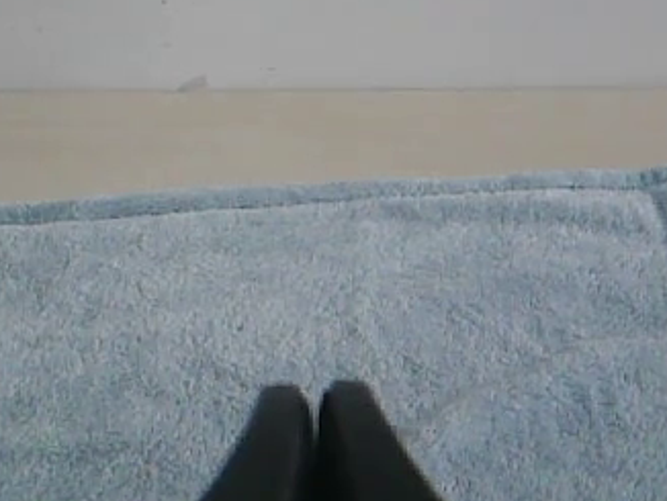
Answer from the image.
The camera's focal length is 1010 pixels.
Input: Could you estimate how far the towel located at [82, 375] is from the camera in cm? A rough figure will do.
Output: 44 cm
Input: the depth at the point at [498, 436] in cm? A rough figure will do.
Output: 39 cm
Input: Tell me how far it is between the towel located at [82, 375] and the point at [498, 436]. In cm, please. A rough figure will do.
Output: 18 cm
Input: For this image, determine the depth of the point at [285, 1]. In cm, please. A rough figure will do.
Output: 66 cm
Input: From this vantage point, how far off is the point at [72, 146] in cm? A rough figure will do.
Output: 64 cm
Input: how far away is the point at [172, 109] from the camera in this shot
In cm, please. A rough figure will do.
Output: 68 cm
